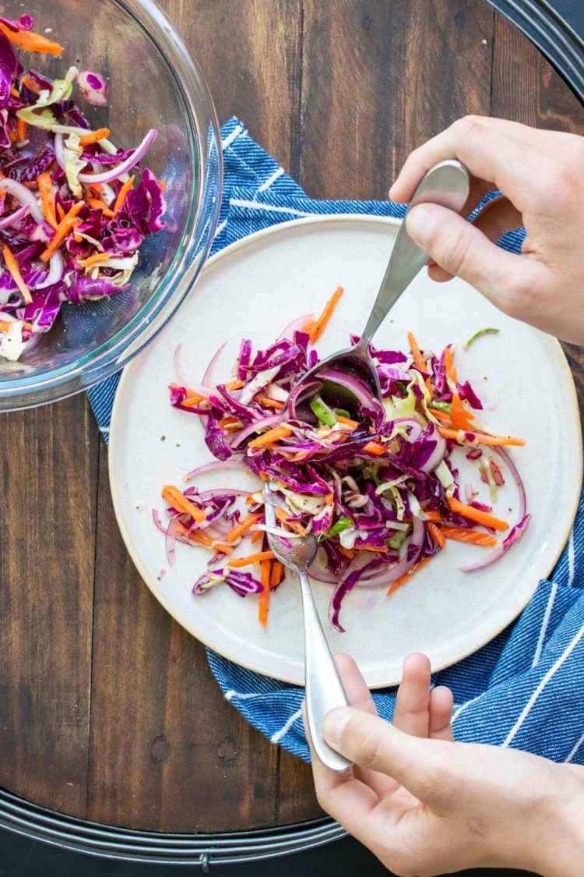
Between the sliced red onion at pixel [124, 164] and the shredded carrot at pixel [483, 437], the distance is twenty-six centimetres.
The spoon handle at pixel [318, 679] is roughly two centimetres across.
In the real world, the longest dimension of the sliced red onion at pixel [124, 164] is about five centimetres.
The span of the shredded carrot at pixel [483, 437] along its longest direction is five centimetres.
